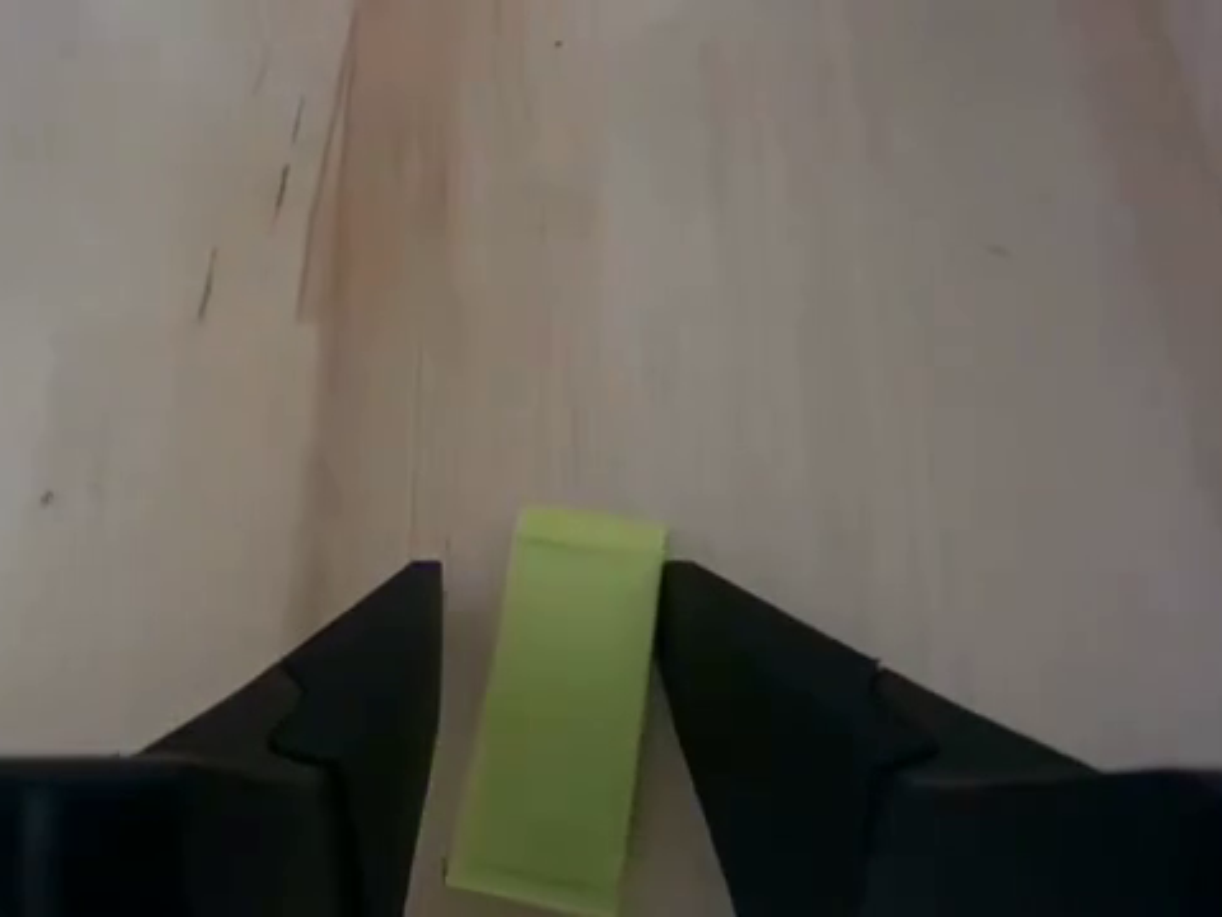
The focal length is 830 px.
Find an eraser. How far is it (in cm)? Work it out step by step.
Position in the image: (558, 701)
Opposite edges: (484, 700), (645, 722)
Size in pixels = √((645 − 484)² + (722 − 700)²) = 162 px
True size ≈ 1.9 cm
Depth = focal length × true size / size in pixels = 830 × 1.9 / 162 = 9.7 cm
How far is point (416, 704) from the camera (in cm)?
8.4
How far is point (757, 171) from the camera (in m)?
0.12
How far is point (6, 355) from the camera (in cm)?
12.6
